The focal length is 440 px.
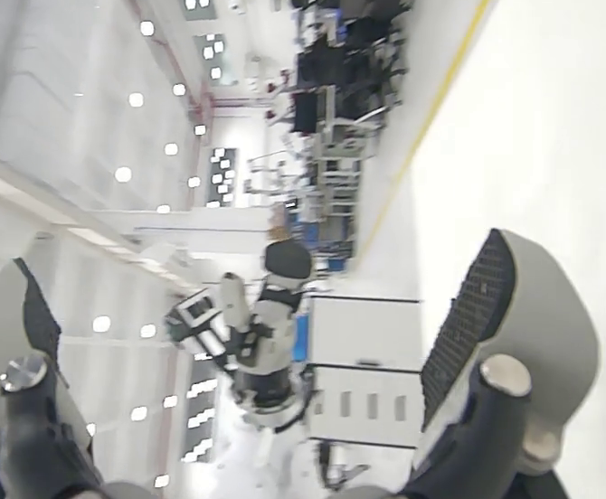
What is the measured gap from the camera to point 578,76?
36.8 centimetres

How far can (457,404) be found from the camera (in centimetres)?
9.5

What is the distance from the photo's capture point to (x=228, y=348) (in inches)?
22.21

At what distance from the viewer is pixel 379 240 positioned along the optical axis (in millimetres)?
5090

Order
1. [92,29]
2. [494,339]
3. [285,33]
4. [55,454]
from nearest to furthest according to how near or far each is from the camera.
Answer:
[55,454] < [494,339] < [92,29] < [285,33]

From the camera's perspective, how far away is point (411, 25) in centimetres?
412.6

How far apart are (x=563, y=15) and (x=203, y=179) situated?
7571 mm

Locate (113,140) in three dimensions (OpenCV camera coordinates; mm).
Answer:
(-2830, -1675, 6082)

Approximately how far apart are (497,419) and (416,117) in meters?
4.054

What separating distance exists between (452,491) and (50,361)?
8.5 cm

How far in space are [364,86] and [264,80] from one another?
11.419 feet

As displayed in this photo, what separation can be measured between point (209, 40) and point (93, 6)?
274.6 cm

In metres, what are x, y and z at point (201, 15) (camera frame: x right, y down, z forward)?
(-1.647, -3.930, 6.818)

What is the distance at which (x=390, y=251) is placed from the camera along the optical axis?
464.3cm

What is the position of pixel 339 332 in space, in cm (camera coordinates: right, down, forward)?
(20.0, 44.7, 246.6)

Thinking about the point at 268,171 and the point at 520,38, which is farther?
the point at 268,171

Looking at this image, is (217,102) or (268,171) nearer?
(268,171)

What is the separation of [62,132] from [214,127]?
382.5cm

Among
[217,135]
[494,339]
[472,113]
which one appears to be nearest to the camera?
[494,339]

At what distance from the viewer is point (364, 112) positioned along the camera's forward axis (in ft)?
16.245

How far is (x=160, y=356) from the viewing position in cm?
708.9

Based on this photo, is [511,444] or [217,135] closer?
[511,444]

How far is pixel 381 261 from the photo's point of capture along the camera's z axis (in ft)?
16.294
